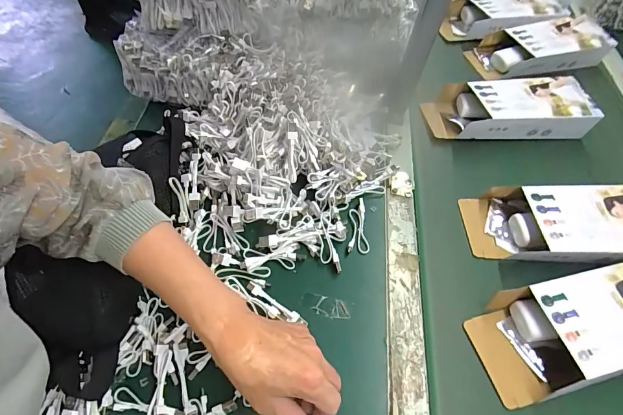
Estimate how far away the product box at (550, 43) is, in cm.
71.6
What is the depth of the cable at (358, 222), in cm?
48.1
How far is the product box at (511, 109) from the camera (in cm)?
60.1
